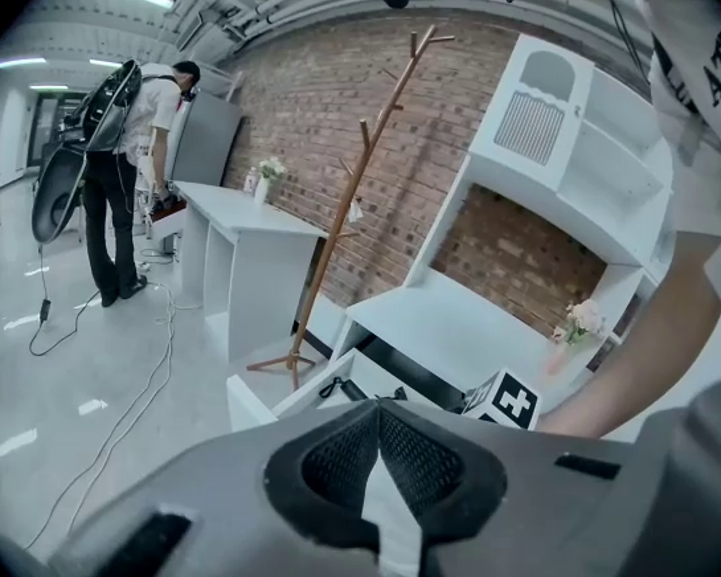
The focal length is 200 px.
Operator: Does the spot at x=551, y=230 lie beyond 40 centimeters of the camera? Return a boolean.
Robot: true
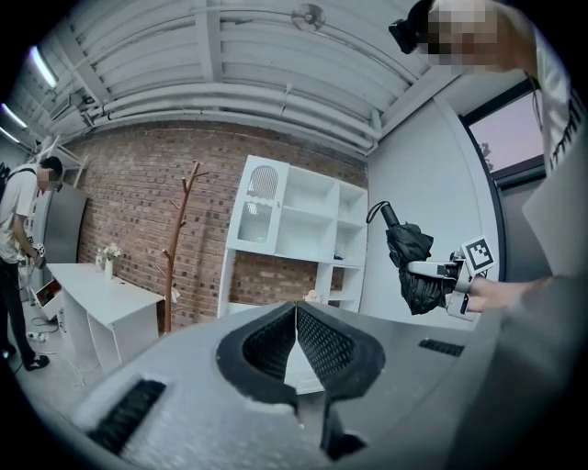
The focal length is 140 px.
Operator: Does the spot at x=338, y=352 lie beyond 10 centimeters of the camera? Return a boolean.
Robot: false
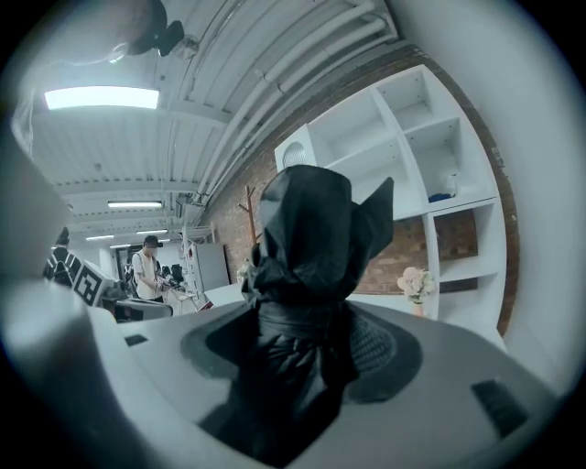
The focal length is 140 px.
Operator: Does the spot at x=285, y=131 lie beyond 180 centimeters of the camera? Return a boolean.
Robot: false
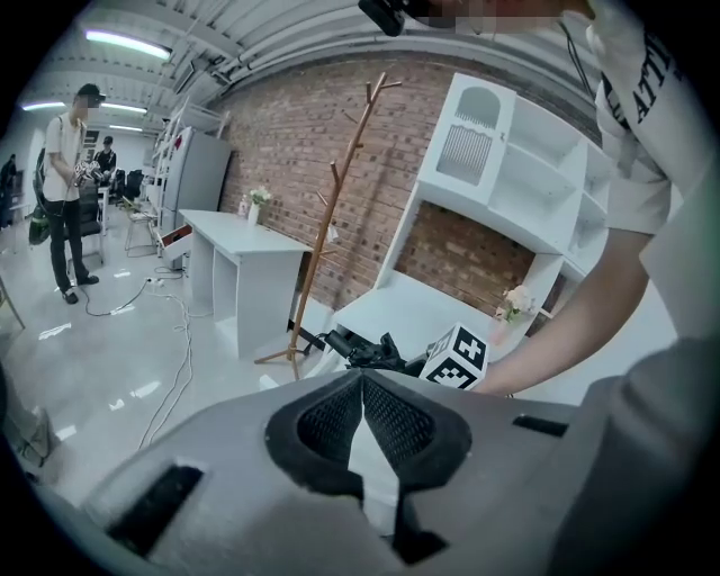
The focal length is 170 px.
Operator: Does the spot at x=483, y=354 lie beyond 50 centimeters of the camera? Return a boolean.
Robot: false
